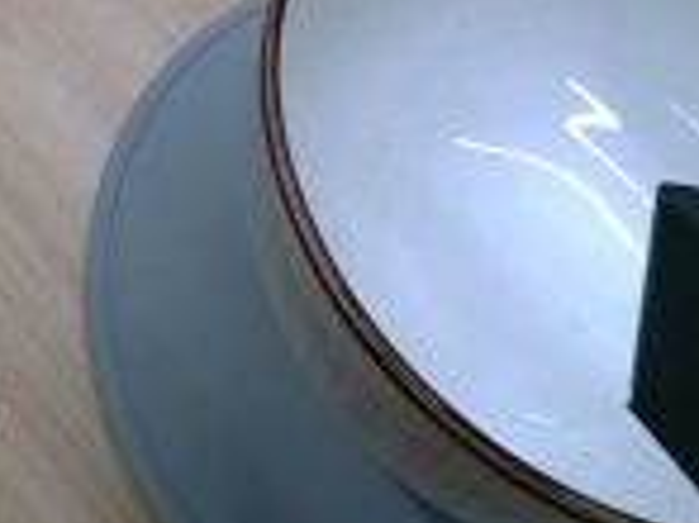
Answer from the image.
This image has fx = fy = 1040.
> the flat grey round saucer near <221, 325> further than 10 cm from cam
yes
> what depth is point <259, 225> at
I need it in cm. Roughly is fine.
15 cm
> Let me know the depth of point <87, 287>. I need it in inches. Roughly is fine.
7 in
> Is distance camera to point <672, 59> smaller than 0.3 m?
yes
